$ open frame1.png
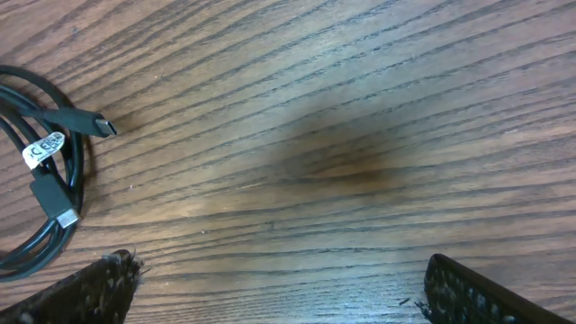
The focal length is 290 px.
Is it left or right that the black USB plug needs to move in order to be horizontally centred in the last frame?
Right.
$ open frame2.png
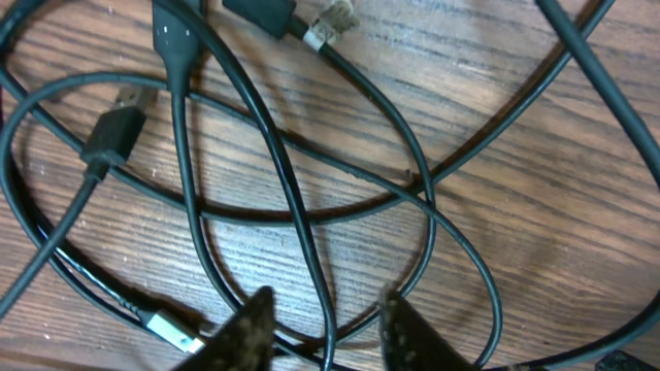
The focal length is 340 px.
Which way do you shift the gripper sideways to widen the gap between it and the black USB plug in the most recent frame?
Right.
